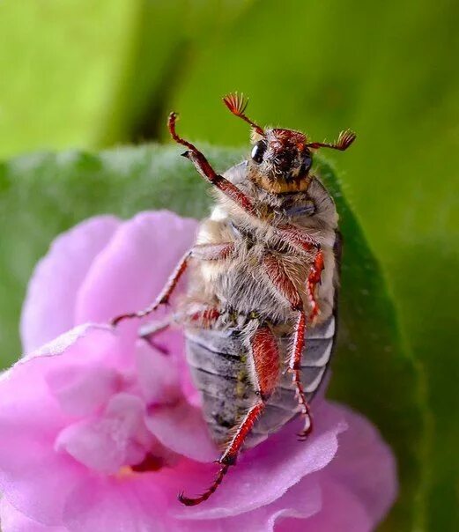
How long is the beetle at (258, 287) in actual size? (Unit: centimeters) Somewhere around 2.9 cm.
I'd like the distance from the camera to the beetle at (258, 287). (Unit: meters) Looks like 0.100 m.
